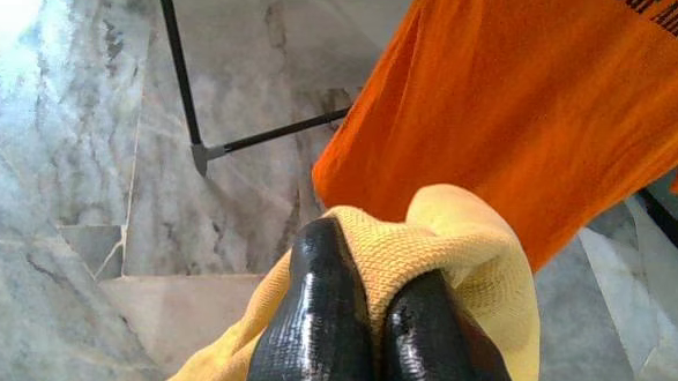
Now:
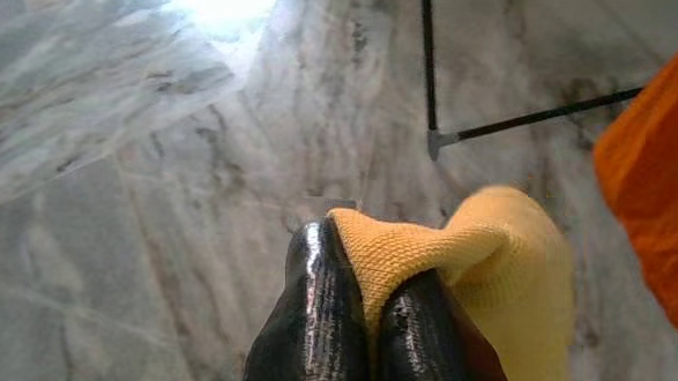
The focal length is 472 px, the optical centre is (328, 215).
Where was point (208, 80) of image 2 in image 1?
out of view
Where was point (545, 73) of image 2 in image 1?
[306, 83]
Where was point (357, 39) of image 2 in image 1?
[111, 43]
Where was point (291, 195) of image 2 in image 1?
[38, 227]
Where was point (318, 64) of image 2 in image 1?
[64, 69]
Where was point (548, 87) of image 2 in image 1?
[308, 96]
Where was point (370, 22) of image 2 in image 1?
[125, 24]
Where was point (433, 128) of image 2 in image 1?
[197, 141]
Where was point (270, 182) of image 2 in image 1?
[9, 214]
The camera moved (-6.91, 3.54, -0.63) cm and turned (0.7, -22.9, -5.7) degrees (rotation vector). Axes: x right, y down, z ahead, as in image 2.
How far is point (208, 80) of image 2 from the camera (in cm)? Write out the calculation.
Match in image 1: out of view, so can't triangulate
Estimated depth ≈ 105.5 cm
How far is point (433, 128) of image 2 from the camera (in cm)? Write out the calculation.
Match in image 1: (197, 141)
Lens distortion: small
With the camera's turn undone = (197, 141) rotated by (-0.7, 22.9, 5.7) degrees = (396, 146)
Parallax in x = 396 − 433 = -37 px
Pixels from centre = 396 − 328 = 68 px
Depth = (focal length × move right − pixels from centre × move ahead) / parallax = (472 × (-6.91) − 68 × (-0.63)) / (-37) = (-3261.52 − (-42.84)) / (-37) = -3218.68 / (-37) = 87.0 cm
